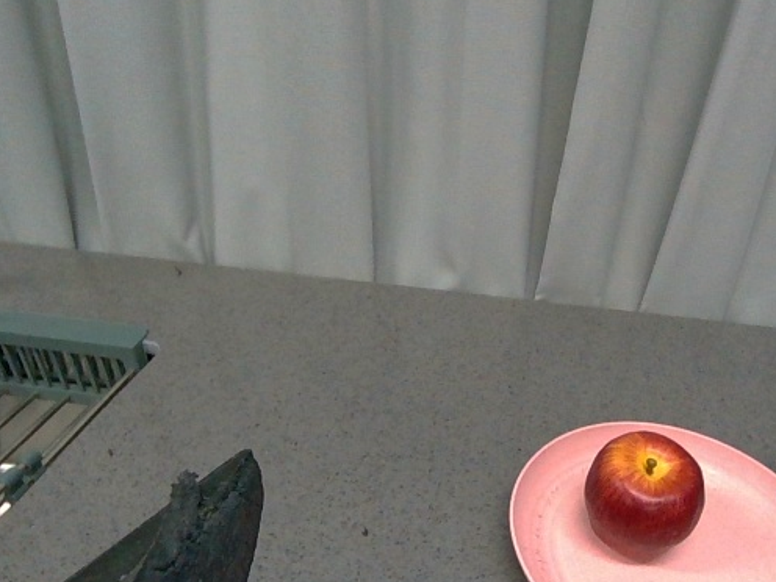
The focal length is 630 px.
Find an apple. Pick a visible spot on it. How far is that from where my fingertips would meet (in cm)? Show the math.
Where the fingertips would meet: pixel (522, 473), depth ≈ 10.2 cm
Apple: pixel (645, 498), depth ≈ 40.1 cm
Ahead = object depth - fingertip depth = 40.1 - 10.2 = 29.9 cm
Right of the fingertips ≈ 10.9 cm
Down from the fingertips ≈ 7.1 cm
Straight-line distance = √(ahead² + right² + down²) = √(29.9² + 10.9² + 7.1²) = 32.6 cm
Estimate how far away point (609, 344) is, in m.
0.686
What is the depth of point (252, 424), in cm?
54.0
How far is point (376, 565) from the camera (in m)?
0.424
